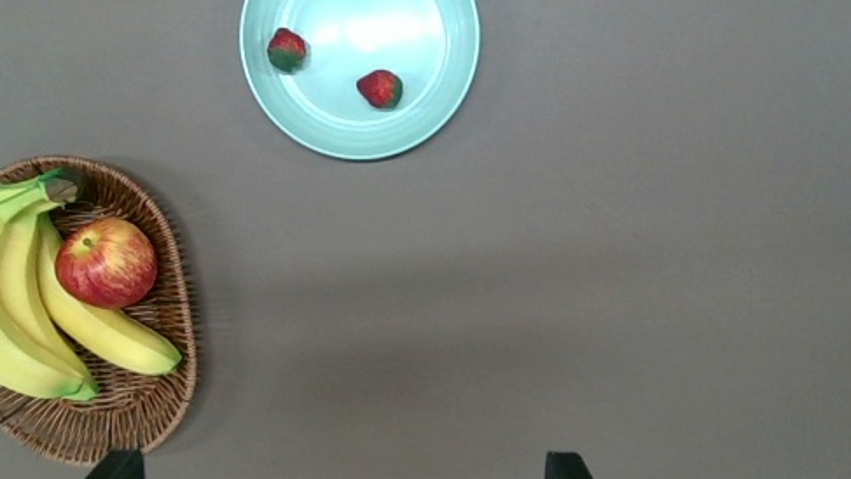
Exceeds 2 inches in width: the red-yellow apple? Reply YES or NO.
YES
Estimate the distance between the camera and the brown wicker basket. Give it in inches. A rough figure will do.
24
